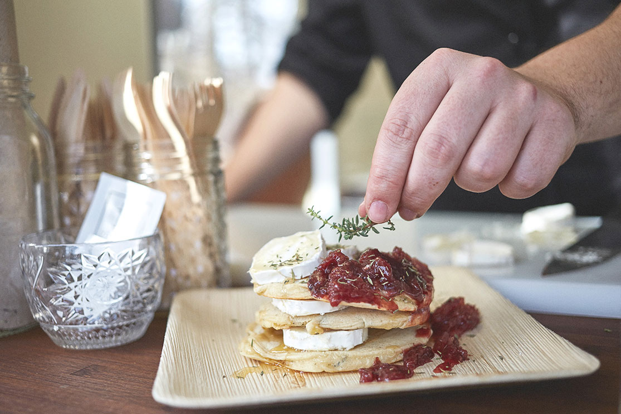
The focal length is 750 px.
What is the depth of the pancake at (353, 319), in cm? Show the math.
Opposite edges: (255, 315), (425, 322)
Actual size ~ 9.1 cm
Size in pixels = sqrt((425 - 255)**2 + (322 - 315)**2) = 170 px
Depth = focal length * actual size / size in pixels = 750 * 9.1 / 170 = 40.1 cm
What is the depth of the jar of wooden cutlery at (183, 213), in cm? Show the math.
Opposite edges: (140, 141), (167, 308)
Actual size ~ 11.1 cm
Size in pixels = sqrt((167 - 140)**2 + (308 - 141)**2) = 169 px
Depth = focal length * actual size / size in pixels = 750 * 11.1 / 169 = 49.3 cm
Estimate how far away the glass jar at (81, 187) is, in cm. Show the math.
Opposite edges: (74, 143), (74, 233)
Actual size ~ 5.9 cm
Size in pixels = 233 - 143 = 90 px
Depth = focal length * actual size / size in pixels = 750 * 5.9 / 90 = 49.2 cm
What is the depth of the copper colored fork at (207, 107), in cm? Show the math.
Opposite edges: (210, 78), (208, 137)
Actual size ~ 3.9 cm
Size in pixels = sqrt((210 - 208)**2 + (137 - 78)**2) = 59 px
Depth = focal length * actual size / size in pixels = 750 * 3.9 / 59 = 49.6 cm
